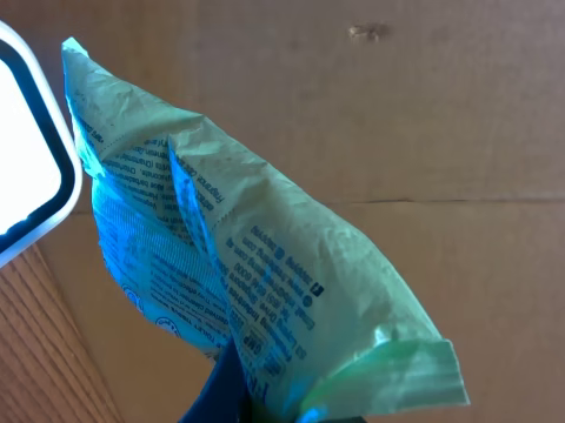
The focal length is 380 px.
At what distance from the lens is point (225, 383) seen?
66mm

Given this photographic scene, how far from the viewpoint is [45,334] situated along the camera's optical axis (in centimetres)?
26.5

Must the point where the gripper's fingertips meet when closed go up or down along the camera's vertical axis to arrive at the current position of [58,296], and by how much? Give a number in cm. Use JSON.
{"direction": "down", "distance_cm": 2.9}

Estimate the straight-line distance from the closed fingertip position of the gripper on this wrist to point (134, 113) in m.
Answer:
0.07

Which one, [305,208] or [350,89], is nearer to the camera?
[305,208]

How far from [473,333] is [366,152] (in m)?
0.17

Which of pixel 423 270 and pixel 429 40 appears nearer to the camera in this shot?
pixel 429 40

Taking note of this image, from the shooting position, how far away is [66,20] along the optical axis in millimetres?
205

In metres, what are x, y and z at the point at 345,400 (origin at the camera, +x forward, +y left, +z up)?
(0.065, -0.011, -0.032)

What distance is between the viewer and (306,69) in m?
0.21

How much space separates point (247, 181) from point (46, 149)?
117mm

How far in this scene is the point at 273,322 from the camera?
7.3cm

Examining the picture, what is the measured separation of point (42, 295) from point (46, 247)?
3.4 cm

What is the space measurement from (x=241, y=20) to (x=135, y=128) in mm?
132

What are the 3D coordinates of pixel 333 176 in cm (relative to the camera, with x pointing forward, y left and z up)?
(23.9, -3.2, 2.2)

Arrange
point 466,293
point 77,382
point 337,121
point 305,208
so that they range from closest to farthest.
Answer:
1. point 305,208
2. point 337,121
3. point 466,293
4. point 77,382

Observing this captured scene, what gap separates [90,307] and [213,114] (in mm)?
185

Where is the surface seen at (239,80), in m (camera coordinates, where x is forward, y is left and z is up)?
(0.216, 0.025, 0.075)

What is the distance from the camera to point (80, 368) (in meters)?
0.30

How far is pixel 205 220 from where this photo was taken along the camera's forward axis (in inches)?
3.30

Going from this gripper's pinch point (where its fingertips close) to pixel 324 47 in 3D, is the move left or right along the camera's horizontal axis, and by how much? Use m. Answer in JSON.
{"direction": "right", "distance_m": 0.025}

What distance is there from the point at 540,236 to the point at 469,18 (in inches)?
5.71

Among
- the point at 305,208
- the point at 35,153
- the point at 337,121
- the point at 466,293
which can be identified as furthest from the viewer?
the point at 466,293

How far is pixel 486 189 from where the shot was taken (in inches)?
9.25

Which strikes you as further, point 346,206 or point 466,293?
point 466,293

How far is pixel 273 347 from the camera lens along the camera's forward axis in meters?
0.07

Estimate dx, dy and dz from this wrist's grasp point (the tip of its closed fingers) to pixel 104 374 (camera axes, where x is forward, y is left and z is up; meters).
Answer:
(0.230, 0.152, -0.107)
